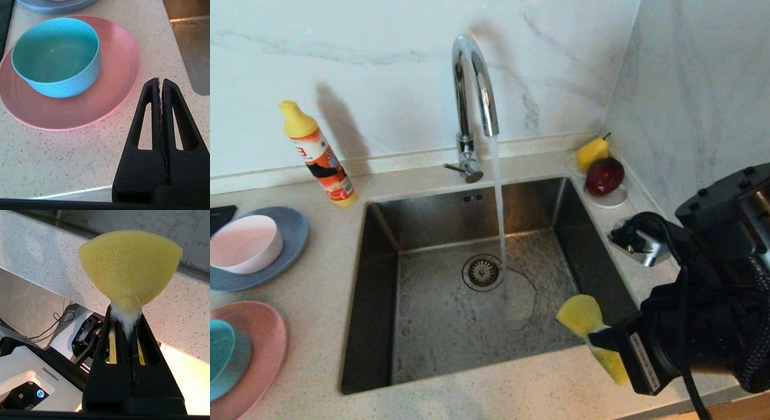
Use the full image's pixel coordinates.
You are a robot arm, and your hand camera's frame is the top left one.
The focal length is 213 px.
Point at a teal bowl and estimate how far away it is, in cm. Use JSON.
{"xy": [57, 56], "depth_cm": 32.9}
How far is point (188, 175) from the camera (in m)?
0.077
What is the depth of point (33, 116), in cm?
28.5
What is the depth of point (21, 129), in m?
0.286
